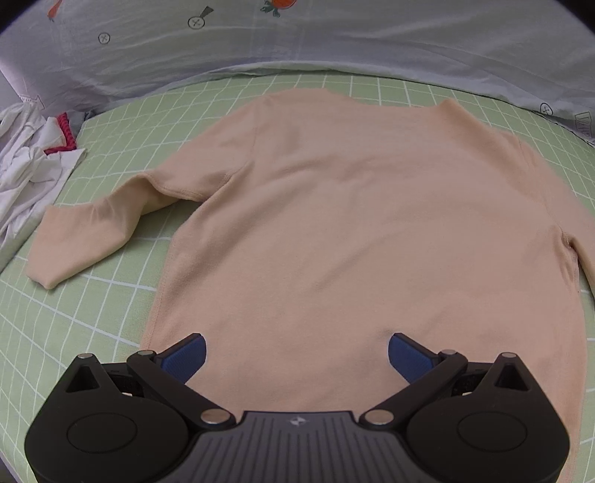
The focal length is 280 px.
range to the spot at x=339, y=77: 0.314 metres.
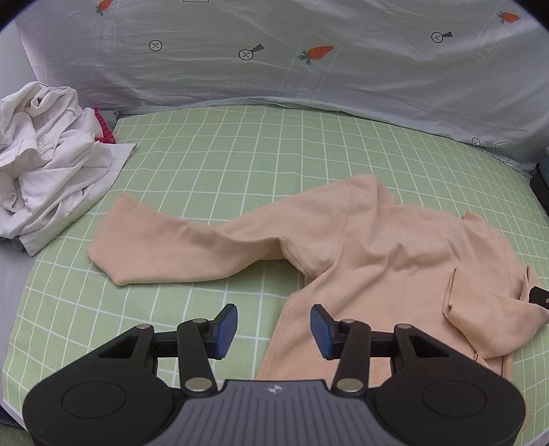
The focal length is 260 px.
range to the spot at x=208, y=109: 0.460 metres.
